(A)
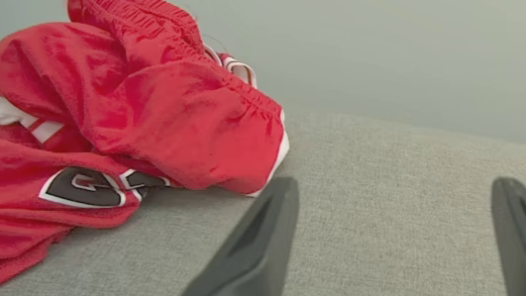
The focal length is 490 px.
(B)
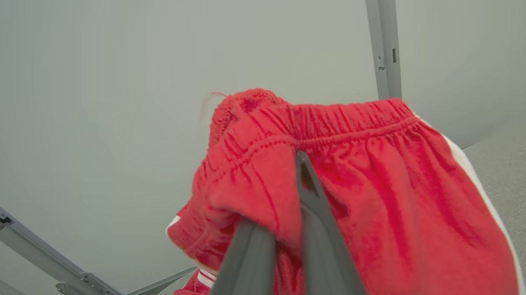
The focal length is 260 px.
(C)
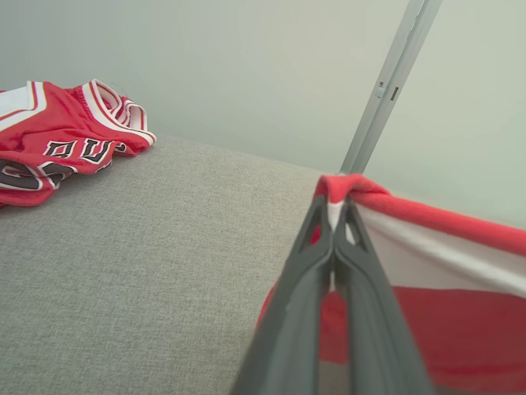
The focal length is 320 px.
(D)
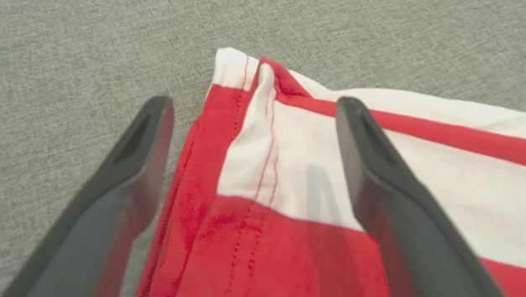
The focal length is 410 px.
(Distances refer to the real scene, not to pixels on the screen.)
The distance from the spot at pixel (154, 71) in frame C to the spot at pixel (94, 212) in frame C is 0.502 m.
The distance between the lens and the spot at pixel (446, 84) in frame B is 0.636 m.
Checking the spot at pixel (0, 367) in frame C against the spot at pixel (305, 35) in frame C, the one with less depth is the spot at pixel (0, 367) in frame C.
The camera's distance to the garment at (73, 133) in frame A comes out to 0.330 m.
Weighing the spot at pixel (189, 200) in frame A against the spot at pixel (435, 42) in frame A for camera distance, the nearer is the spot at pixel (189, 200) in frame A.
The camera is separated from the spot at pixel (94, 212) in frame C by 0.313 m.
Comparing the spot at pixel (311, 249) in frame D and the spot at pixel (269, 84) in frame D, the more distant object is the spot at pixel (269, 84) in frame D.
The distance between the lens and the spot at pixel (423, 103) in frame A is 0.740 m.
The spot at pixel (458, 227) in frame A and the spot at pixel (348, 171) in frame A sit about 0.095 m from each other.
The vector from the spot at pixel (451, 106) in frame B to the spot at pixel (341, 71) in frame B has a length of 0.361 m.
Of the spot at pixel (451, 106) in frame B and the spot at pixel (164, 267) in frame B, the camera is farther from the spot at pixel (164, 267) in frame B.
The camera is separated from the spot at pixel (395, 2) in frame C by 0.620 m.
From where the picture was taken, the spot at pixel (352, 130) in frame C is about 0.782 m away.
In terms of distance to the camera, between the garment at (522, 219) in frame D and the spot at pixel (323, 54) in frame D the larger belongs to the spot at pixel (323, 54) in frame D.
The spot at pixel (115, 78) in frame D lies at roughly 0.153 m from the camera.
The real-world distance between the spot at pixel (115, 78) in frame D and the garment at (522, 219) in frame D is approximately 0.148 m.
